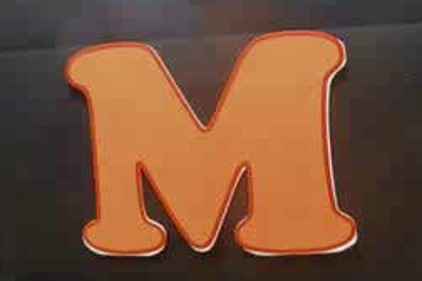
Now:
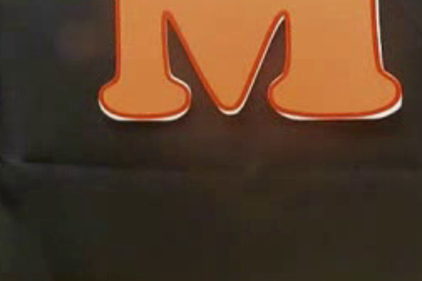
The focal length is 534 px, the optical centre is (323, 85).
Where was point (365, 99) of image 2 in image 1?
[324, 236]
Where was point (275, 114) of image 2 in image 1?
[242, 251]
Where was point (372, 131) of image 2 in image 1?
[333, 260]
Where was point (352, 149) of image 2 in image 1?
[316, 274]
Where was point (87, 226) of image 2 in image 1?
out of view
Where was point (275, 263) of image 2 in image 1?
out of view
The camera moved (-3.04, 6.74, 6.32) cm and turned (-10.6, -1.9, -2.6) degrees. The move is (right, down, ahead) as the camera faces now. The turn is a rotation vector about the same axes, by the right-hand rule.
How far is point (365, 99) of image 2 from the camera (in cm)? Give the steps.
Match in image 1: (324, 236)
Lens distortion: too large to triangulate
Depth ≈ 58.0 cm
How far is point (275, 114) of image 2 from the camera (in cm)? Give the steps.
Match in image 1: (242, 251)
Lens distortion: too large to triangulate
Depth ≈ 59.3 cm
